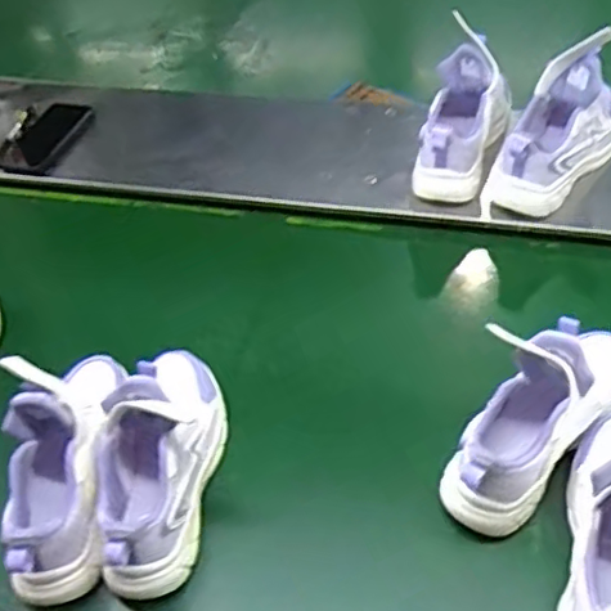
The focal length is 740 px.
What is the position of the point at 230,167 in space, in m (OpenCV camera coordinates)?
(-0.106, -0.196, 1.057)

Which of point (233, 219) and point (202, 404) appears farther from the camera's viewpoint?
point (233, 219)

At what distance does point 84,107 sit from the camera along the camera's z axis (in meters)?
1.157

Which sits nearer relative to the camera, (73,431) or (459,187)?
(73,431)

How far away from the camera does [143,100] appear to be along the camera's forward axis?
1178 millimetres

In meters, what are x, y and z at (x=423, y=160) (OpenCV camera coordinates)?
(0.145, -0.178, 0.910)

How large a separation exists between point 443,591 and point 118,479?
31.8 cm

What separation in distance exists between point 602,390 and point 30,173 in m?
0.837

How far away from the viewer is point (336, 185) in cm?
103.2

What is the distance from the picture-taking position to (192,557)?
26.97 inches

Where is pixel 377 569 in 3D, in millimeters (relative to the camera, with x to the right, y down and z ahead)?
(69, 252, 716)

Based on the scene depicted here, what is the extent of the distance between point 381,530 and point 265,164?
549 millimetres

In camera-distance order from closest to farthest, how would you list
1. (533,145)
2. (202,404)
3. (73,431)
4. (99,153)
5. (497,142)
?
(73,431) < (202,404) < (533,145) < (497,142) < (99,153)

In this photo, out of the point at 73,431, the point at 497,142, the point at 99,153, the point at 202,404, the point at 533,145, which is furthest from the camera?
the point at 99,153

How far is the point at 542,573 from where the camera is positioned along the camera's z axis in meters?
0.683

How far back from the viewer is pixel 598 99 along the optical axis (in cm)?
92.9

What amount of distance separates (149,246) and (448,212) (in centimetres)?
43.3

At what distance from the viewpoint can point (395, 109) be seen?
106.9 cm

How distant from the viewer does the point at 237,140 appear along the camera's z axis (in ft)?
3.520

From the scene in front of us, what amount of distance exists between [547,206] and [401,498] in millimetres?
412

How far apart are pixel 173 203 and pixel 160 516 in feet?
1.730

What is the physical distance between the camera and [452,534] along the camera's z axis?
708 millimetres
